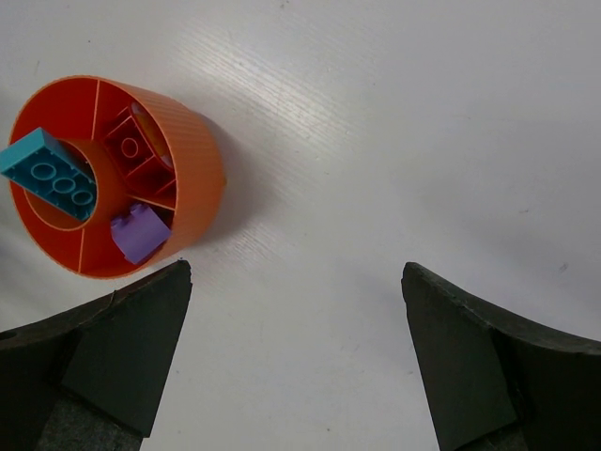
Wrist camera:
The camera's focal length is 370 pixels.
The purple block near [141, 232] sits 9.6 inches from the camera.
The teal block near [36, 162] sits 8.8 inches from the camera.
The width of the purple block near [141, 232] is 1.3 inches.
